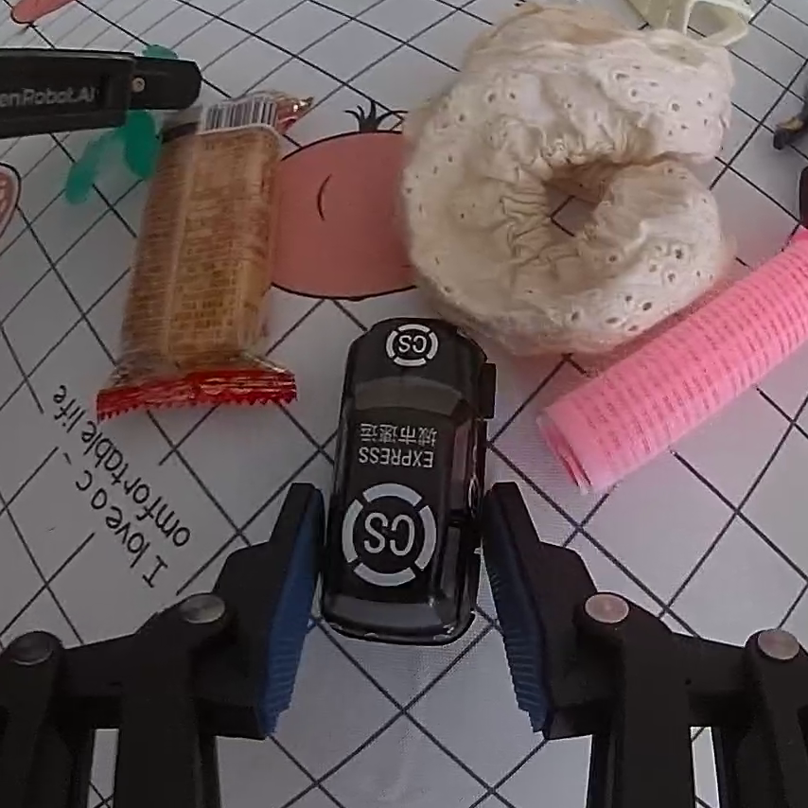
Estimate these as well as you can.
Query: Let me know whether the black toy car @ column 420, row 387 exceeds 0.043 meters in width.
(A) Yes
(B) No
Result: B
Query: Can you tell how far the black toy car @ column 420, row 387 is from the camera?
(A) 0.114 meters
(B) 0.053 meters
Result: A
